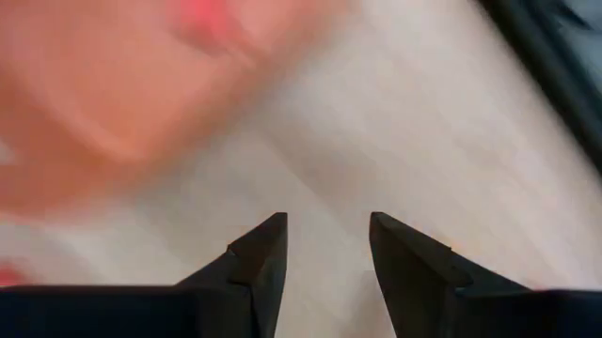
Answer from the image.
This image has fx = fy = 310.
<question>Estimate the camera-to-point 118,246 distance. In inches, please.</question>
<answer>7.6</answer>
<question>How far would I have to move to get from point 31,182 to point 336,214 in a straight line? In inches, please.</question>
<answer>7.4</answer>
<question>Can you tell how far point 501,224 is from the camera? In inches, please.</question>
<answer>8.5</answer>
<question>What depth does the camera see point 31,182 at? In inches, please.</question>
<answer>7.2</answer>
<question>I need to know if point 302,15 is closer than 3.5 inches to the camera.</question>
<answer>No.</answer>
